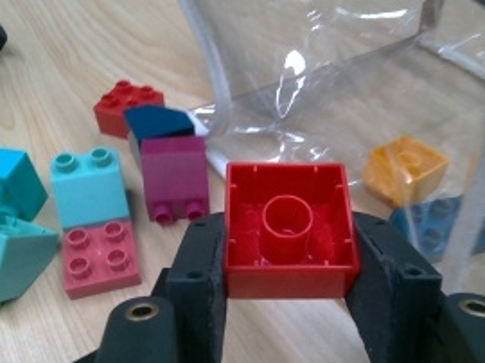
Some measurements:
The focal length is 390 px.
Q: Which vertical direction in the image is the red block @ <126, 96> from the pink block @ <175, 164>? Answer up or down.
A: up
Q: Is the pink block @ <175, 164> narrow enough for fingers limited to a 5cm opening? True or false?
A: True
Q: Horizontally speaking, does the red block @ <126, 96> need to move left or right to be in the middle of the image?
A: right
